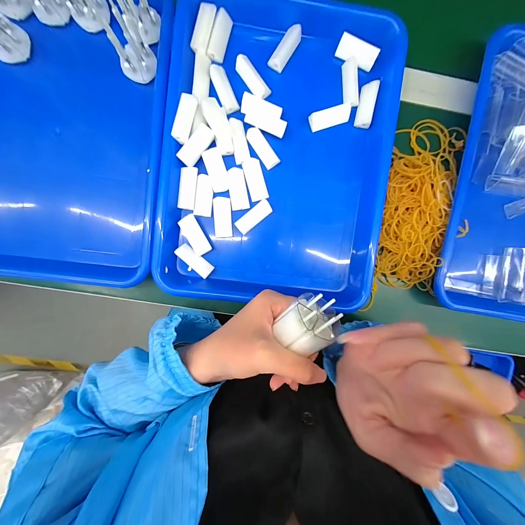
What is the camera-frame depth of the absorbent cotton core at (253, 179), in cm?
26.5
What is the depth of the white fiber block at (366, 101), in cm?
26.1
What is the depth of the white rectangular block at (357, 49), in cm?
25.5
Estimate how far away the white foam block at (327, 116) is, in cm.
26.1
